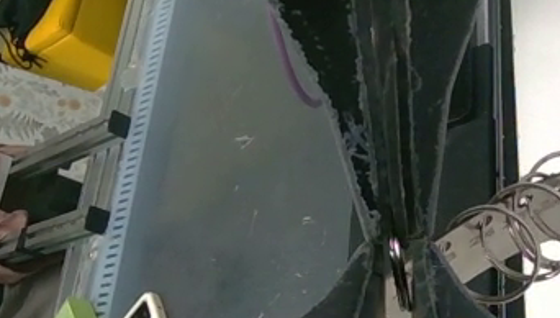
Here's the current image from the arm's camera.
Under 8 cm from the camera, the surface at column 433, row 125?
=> no
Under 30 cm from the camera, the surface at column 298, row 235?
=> no
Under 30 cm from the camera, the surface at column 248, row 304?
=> no
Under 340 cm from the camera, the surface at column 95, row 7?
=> yes
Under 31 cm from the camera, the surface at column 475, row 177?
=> no
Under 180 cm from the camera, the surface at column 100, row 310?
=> yes
